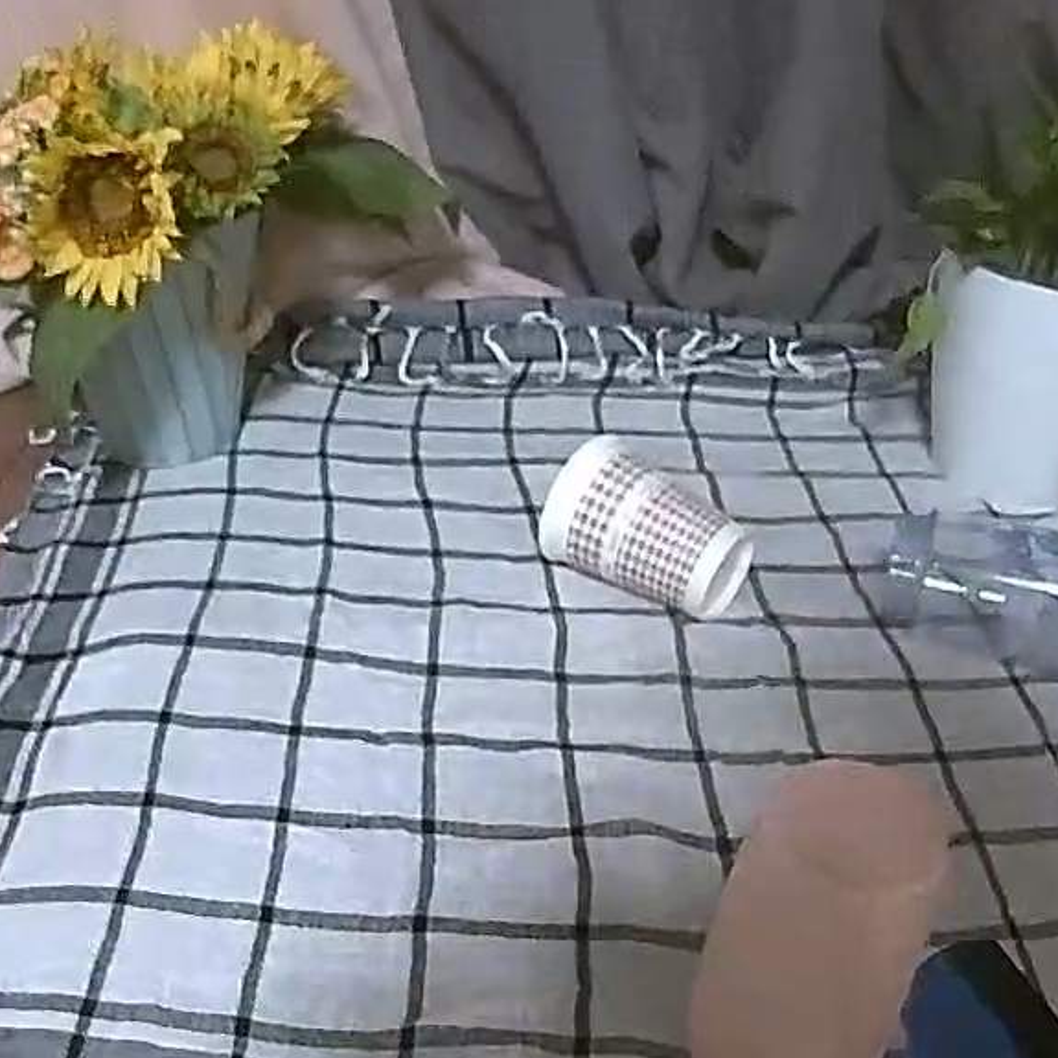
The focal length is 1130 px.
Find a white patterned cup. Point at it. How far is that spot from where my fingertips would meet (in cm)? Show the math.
Where the fingertips would meet: at (439, 923), depth ≈ 13.1 cm
White patterned cup: at (644, 523), depth ≈ 55.0 cm
Forward = object depth - fingertip depth = 55.0 - 13.1 = 41.9 cm
Right of the fingertips ≈ 10.0 cm
Down from the fingertips ≈ -8.7 cm
Total distance = √(forward² + right² + down²) = √(41.9² + 10.0² + (-8.7)²) = 43.9 cm
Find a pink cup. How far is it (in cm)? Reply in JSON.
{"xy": [814, 937], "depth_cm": 29.8}
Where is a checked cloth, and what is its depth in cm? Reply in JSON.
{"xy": [346, 777], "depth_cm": 47.7}
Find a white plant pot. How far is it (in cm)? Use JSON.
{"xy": [1029, 403], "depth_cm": 61.2}
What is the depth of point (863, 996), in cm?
30.7
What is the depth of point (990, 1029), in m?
0.087
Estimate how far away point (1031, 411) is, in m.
0.614
